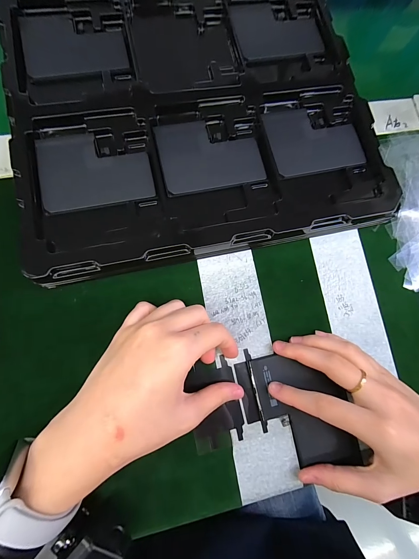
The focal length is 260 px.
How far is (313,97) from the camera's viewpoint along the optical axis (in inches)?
10.15

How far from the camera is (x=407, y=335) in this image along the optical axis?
24.5 cm

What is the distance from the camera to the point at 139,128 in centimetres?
23.5

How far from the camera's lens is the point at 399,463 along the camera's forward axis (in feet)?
0.597

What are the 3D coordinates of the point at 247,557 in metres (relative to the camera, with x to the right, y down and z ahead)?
(0.043, 0.314, 0.298)

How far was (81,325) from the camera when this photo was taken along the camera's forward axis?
224 mm

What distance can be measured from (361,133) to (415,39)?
395mm

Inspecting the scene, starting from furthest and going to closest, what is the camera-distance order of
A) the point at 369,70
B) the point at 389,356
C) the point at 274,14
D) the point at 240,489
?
the point at 369,70
the point at 274,14
the point at 389,356
the point at 240,489

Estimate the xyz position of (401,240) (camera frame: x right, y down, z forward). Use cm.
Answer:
(19.1, -3.9, 26.2)

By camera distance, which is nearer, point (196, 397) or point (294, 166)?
point (196, 397)

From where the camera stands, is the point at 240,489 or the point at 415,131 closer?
the point at 240,489

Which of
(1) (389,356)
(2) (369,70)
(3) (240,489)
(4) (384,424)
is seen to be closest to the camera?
(4) (384,424)

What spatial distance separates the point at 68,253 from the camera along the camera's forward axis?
202mm

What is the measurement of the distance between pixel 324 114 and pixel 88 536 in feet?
1.241

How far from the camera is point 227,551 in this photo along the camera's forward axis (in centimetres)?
30.4

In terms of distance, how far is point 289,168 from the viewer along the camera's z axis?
24.2 centimetres

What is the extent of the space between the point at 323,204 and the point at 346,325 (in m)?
0.112

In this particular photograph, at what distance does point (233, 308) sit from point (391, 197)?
0.174 meters

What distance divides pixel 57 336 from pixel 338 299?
0.818 feet

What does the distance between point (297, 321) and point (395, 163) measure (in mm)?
202

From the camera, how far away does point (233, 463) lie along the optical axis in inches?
8.33

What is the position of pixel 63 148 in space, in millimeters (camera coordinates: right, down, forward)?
(-126, -113, 227)

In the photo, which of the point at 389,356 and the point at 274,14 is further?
the point at 274,14
